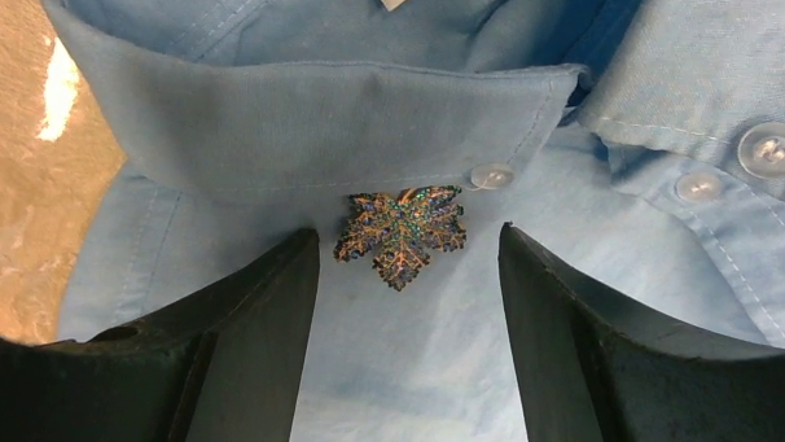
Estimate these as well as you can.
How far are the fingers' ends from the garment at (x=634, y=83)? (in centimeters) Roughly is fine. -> ~8 cm.
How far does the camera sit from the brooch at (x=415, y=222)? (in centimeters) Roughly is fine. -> ~15 cm.
